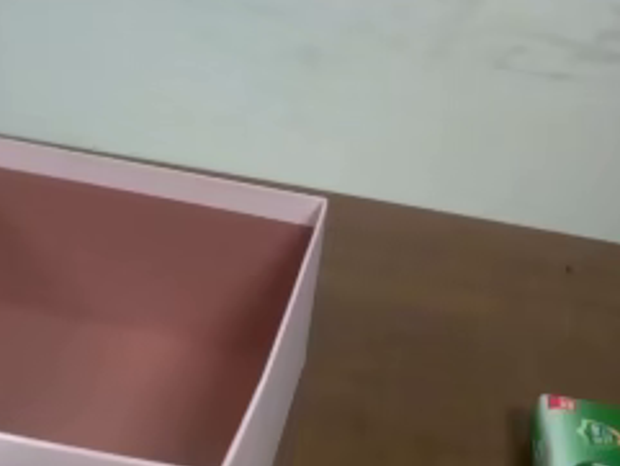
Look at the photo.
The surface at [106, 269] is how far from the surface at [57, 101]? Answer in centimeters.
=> 26.2cm
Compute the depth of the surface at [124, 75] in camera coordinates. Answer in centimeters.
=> 62.0cm
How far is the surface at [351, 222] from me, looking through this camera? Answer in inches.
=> 23.3in
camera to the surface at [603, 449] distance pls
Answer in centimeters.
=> 34.9cm
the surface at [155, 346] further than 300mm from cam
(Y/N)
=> Y
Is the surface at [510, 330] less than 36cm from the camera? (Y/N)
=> N
